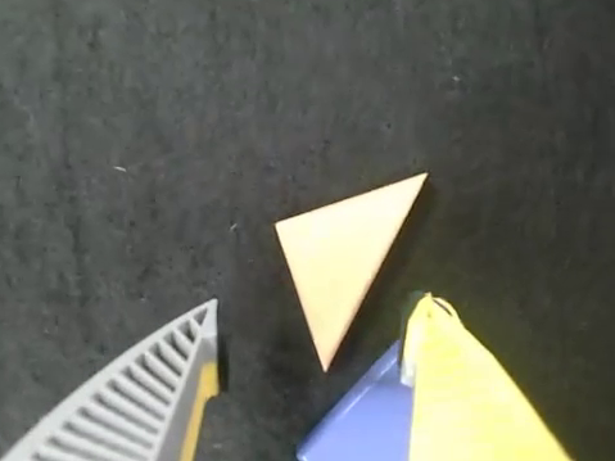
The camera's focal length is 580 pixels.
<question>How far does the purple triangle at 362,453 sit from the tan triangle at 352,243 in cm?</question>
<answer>They're about 4.5 cm apart.</answer>
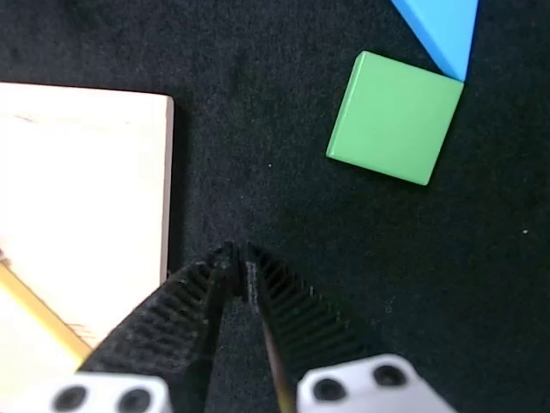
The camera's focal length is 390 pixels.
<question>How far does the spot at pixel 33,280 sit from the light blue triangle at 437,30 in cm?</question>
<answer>They're about 16.6 cm apart.</answer>
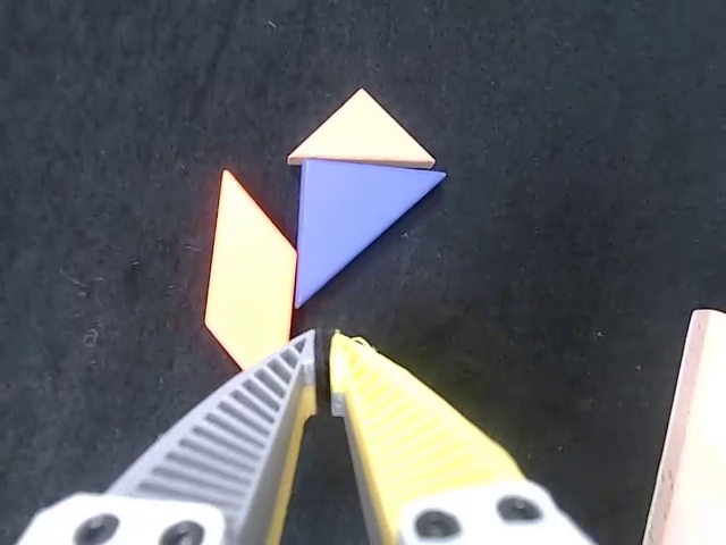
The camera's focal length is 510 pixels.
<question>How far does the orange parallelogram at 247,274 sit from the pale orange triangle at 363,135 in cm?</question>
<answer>They're about 5.8 cm apart.</answer>
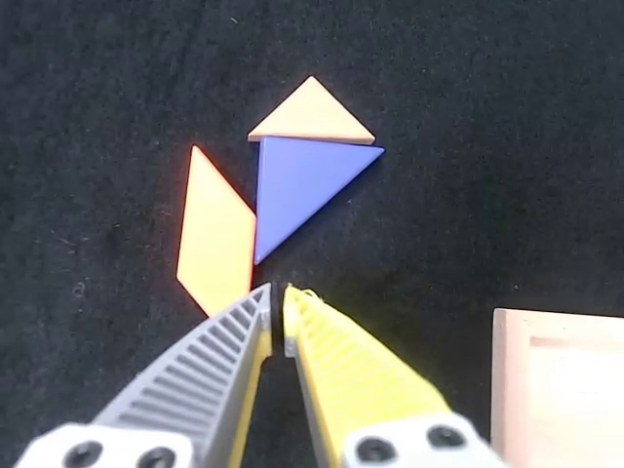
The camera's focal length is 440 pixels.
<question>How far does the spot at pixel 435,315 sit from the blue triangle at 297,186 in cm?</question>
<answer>They're about 7.3 cm apart.</answer>
